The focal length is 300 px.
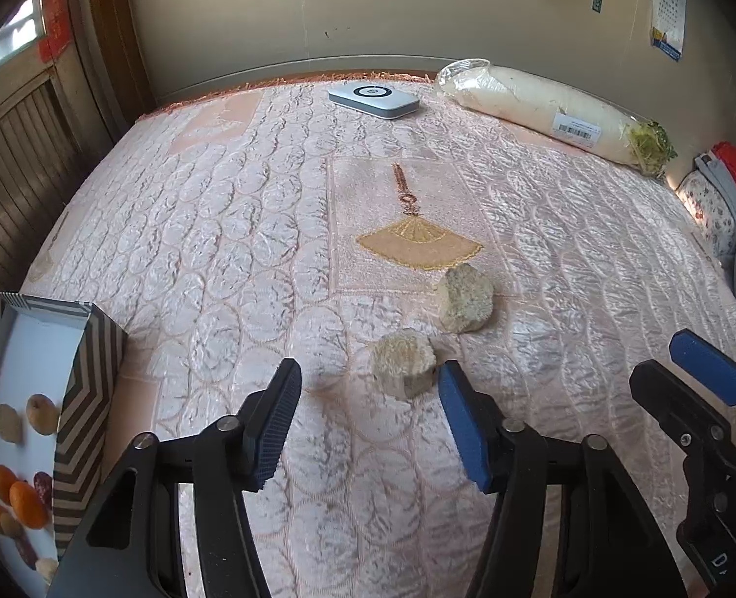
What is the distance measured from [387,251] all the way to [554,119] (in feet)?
0.85

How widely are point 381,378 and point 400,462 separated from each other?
0.04m

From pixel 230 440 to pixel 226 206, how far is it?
0.18 metres

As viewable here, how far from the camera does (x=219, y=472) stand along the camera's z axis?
0.06 m

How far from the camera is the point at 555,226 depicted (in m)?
0.19

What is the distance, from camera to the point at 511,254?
0.17m

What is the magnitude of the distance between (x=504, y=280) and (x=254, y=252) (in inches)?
5.89

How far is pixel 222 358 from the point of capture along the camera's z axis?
0.14 meters

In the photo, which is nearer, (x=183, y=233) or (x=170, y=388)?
(x=170, y=388)

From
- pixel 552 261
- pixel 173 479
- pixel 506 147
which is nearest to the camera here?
pixel 173 479

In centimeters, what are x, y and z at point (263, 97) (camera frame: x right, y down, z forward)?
(-13.6, -26.3, 31.2)

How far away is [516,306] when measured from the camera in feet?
0.50

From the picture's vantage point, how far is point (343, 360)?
0.14 metres

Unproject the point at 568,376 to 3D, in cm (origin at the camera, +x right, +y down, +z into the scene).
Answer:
(10.6, 4.2, 13.0)

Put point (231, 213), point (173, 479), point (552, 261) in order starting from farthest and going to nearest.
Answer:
point (231, 213) → point (552, 261) → point (173, 479)

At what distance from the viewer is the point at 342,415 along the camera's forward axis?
124 millimetres

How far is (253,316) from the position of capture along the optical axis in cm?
14.9

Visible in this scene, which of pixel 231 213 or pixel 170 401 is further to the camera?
pixel 231 213

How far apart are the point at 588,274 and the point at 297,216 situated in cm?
20.3

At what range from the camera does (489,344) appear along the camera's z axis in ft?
0.47

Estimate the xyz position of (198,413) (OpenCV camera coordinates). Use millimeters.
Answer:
(-81, 55, 120)

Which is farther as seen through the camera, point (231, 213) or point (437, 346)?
point (231, 213)

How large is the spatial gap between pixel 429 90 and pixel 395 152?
0.18 metres
